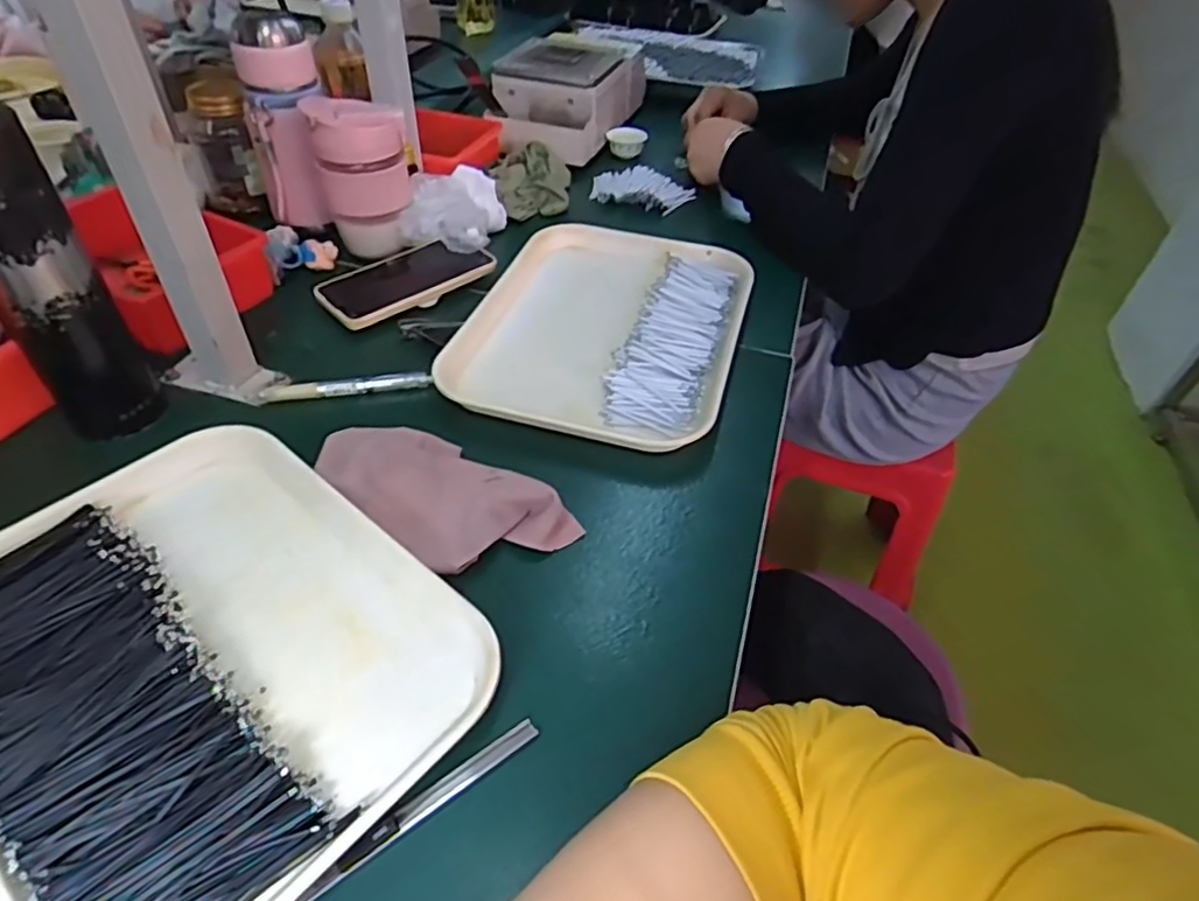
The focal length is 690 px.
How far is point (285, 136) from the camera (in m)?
0.634
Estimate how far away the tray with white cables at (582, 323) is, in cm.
62.3
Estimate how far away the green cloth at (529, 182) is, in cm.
83.4
